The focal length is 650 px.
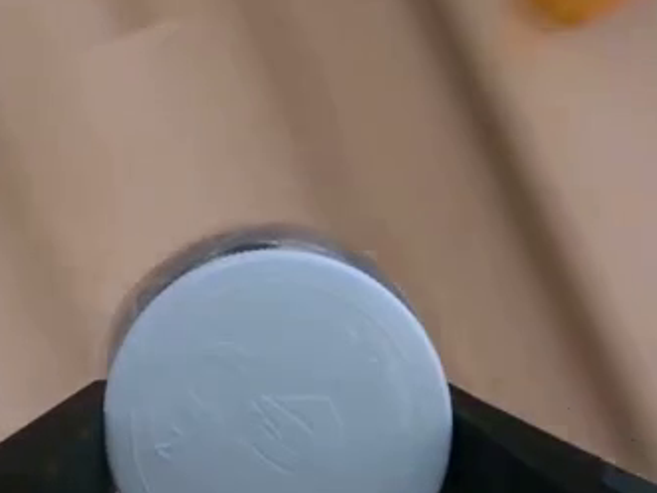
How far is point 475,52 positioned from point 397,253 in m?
0.09

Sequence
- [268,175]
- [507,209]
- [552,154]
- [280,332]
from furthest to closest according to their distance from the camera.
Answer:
[507,209] > [268,175] > [552,154] > [280,332]

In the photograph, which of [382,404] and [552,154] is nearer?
[382,404]

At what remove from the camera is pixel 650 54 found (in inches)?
11.15

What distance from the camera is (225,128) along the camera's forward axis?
0.29m

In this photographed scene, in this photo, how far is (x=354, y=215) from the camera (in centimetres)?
29.8

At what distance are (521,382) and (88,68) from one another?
24.0 centimetres

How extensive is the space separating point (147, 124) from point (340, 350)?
221 millimetres

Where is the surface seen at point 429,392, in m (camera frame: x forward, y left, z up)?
(0.092, -0.014, -0.020)

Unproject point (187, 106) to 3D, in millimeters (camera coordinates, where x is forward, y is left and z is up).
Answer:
(288, 64, 63)

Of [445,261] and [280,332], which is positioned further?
[445,261]

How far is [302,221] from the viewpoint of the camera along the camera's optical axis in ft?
0.96

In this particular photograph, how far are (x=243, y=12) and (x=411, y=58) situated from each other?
0.262 ft

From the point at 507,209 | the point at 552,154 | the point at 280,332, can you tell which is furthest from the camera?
the point at 507,209

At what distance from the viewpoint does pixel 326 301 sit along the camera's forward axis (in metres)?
0.09

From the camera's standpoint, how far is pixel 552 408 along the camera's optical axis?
0.31m

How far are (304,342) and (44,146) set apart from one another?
0.23 metres

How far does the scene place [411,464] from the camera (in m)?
0.09

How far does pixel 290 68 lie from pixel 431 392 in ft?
0.77

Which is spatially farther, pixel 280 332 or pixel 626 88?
pixel 626 88

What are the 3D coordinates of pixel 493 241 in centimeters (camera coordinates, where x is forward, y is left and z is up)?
(31.0, -7.2, 0.1)

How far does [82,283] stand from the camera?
0.27 metres

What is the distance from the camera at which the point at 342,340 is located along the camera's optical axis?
0.09 metres
